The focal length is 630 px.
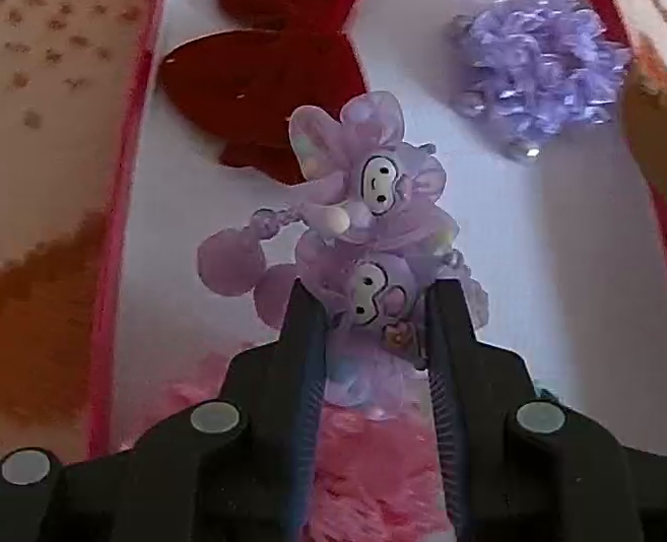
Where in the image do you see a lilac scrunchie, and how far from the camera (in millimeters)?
(537,66), 234 millimeters

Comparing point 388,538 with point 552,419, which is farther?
point 388,538

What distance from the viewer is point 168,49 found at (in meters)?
0.22

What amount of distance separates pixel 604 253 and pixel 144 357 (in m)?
0.18

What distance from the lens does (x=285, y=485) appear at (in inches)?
3.10

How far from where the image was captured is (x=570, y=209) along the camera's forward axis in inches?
9.66

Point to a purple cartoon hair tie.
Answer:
(364,223)

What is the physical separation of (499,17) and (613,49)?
0.192 ft

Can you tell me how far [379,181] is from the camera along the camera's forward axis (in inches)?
4.93

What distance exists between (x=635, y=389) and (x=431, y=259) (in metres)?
0.15

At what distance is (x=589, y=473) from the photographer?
0.234 ft

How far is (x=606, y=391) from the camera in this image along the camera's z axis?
0.719 ft

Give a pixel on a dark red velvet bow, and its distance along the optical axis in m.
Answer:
(273, 41), 0.222 m

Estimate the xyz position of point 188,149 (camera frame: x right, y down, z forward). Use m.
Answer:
(-0.050, -0.041, 0.210)

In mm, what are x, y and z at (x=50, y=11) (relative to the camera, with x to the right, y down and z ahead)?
(-116, -98, 218)

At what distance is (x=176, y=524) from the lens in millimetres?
67

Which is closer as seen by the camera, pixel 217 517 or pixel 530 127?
pixel 217 517

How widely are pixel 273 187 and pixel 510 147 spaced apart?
0.337 feet

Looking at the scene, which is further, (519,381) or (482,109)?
(482,109)

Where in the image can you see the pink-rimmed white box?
(146, 122)

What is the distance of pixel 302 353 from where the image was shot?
0.335 feet
